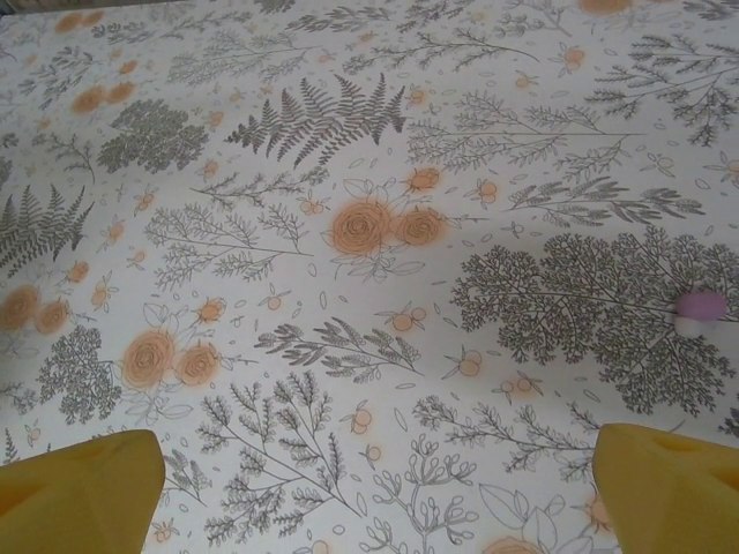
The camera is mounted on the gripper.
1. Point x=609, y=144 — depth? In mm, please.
The distance between the lens and point x=609, y=144 is 291 millimetres.
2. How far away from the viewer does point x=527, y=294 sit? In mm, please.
In camera coordinates, point x=527, y=294 has a depth of 262 millimetres.
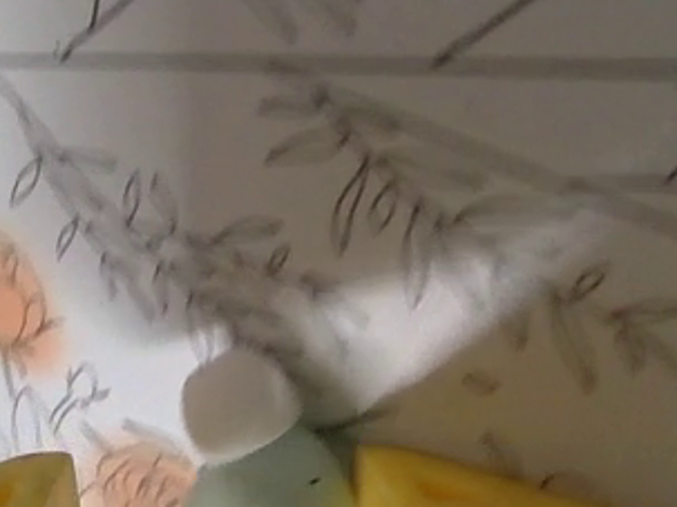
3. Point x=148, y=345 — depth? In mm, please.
The distance between the lens and point x=148, y=345 is 104 millimetres.
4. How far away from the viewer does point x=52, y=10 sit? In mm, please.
In camera coordinates, point x=52, y=10 has a depth of 84 millimetres.
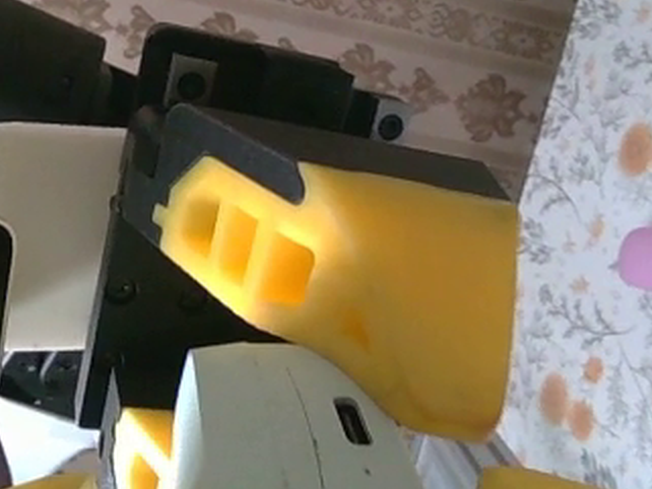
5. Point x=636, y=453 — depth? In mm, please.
The distance between the lens and point x=636, y=453 is 537 millimetres.
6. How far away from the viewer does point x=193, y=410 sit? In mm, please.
In camera coordinates, point x=193, y=410 has a depth of 93 millimetres.
